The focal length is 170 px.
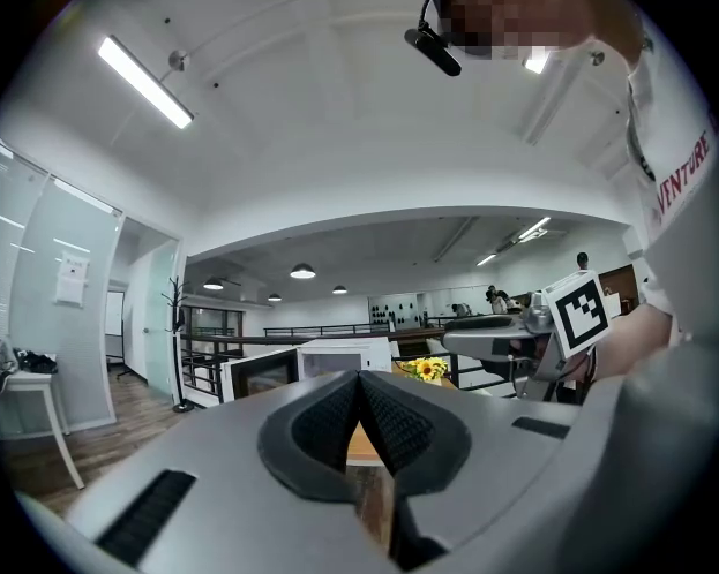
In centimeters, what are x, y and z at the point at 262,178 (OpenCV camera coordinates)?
(-130.4, -147.1, 193.9)

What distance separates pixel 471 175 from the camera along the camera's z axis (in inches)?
60.75

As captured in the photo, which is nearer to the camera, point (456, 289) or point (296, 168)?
point (296, 168)

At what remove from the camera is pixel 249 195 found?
1914 mm

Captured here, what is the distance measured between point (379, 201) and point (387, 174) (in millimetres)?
380

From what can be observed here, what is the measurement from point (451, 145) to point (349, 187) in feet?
4.71

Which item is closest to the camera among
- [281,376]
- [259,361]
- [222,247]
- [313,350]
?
[259,361]

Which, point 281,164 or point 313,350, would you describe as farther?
point 281,164

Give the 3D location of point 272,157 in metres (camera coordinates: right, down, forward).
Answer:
(-1.237, -1.862, 1.997)

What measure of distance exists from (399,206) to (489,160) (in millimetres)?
1443

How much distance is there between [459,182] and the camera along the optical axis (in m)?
1.54

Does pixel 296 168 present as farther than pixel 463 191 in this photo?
Yes

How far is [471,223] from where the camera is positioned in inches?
152.88

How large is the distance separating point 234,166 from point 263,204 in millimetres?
1246

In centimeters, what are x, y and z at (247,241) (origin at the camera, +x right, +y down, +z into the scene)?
(-132.9, -54.2, 182.6)

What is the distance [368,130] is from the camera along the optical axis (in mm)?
1825

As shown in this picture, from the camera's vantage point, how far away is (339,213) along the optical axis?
1.64 metres

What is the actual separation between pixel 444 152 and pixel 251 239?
251.1cm

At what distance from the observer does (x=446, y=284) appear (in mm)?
5907

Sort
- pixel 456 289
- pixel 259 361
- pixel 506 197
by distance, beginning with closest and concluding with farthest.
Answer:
pixel 259 361
pixel 506 197
pixel 456 289

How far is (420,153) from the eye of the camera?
1676 mm

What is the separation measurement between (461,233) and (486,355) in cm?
523.7

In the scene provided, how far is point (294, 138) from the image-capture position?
200.0 centimetres
